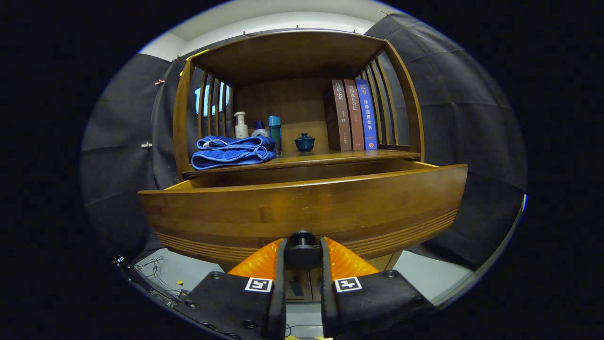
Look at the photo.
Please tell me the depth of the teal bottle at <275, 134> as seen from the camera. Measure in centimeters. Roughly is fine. roughly 46 centimeters
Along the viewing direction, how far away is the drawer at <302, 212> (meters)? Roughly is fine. roughly 0.14 meters
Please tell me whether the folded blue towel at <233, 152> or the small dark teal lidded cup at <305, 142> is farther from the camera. the small dark teal lidded cup
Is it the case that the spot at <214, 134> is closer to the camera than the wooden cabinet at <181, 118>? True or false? false
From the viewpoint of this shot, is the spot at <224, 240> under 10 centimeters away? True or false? false
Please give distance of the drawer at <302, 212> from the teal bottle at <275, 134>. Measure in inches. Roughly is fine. roughly 15 inches
